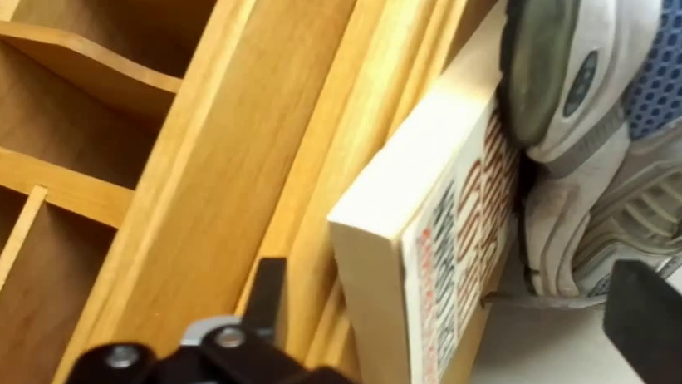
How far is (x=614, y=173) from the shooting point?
206mm

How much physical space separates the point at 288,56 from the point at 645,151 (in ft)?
0.388

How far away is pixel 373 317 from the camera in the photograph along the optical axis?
0.590 ft

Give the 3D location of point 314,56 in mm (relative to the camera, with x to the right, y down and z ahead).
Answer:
(-9, -47, 214)

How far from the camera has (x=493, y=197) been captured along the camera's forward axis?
0.224 m

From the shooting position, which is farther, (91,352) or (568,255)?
(568,255)

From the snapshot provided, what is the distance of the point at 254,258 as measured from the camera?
0.669ft

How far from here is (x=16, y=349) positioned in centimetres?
29.0

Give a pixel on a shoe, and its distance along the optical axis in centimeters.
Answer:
(675, 81), 17.3 centimeters

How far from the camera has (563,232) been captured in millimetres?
240

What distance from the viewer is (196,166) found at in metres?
0.184

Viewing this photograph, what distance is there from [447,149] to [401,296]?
1.73 inches

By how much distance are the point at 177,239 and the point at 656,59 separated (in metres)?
0.146

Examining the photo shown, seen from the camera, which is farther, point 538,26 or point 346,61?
point 346,61

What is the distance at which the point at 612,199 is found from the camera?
0.717 ft

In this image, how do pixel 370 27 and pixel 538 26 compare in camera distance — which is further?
pixel 370 27

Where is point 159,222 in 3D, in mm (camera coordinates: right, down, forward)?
(-53, 9, 178)
